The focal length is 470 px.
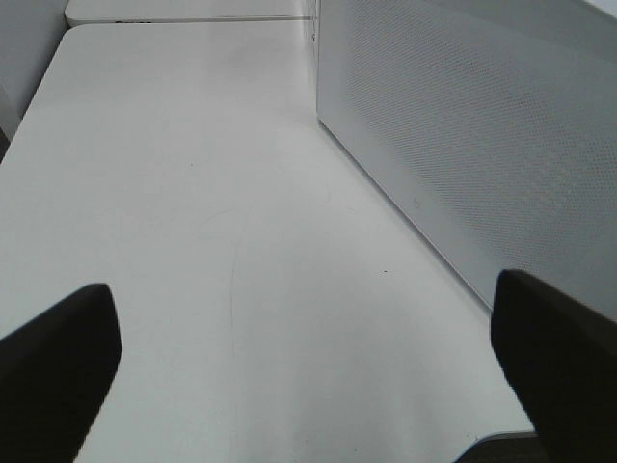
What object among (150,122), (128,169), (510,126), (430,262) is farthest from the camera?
(150,122)

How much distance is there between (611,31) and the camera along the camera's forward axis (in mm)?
224

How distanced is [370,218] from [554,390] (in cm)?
35.6

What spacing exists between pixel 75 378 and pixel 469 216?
1.047 feet

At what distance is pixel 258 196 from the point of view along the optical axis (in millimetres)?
472

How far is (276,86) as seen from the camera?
59.2cm

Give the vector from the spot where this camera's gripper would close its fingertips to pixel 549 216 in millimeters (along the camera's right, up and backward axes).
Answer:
(150, 28, -177)

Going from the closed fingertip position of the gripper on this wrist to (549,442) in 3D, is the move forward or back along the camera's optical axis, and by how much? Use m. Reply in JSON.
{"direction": "back", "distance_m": 0.019}

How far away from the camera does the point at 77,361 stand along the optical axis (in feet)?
0.331

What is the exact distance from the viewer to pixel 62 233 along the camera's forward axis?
0.441 meters

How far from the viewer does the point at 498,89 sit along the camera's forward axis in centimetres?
29.7

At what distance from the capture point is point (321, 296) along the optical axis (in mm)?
398

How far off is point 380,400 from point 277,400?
7.4 cm

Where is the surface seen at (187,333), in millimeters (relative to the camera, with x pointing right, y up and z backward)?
(-94, -97, -377)

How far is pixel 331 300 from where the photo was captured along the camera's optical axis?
0.396m

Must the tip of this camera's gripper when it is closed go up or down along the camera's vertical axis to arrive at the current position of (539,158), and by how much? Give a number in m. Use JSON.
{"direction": "up", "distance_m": 0.063}

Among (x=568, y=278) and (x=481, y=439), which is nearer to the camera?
(x=568, y=278)

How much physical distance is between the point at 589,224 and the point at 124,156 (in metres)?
0.430

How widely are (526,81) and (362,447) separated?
25.4 centimetres

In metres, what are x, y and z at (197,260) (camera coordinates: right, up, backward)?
(-0.097, -0.045, -0.421)

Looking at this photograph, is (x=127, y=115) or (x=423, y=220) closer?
(x=423, y=220)

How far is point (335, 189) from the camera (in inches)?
18.84

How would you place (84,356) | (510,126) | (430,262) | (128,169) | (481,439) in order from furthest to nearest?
(128,169), (430,262), (481,439), (510,126), (84,356)

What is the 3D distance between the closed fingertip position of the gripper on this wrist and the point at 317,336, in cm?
26.3

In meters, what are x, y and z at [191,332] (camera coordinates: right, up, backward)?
(-0.091, -0.096, -0.377)

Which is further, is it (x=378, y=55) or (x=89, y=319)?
(x=378, y=55)

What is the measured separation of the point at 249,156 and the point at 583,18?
34.1 cm
